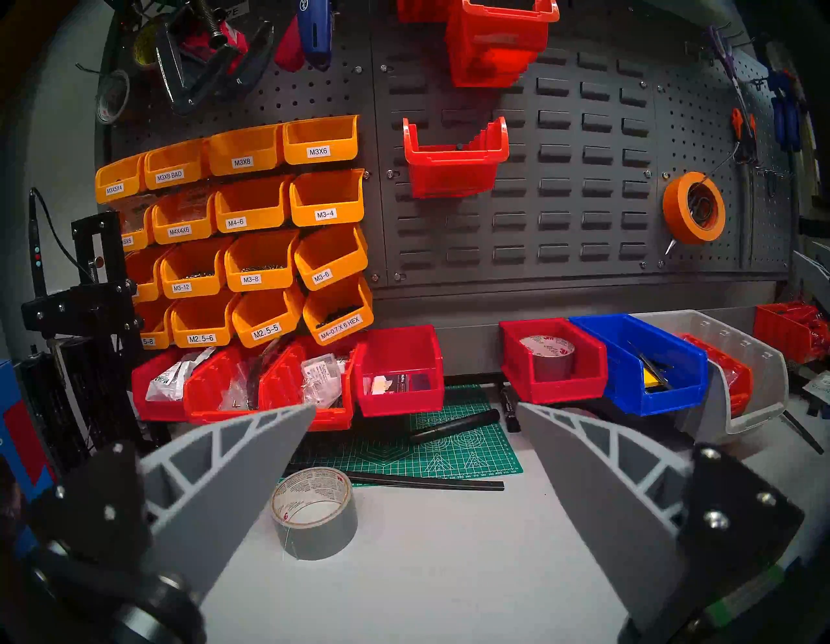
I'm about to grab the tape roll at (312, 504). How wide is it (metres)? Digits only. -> 0.082
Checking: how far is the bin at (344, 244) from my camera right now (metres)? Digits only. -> 0.455
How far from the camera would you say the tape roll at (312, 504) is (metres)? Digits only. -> 0.348
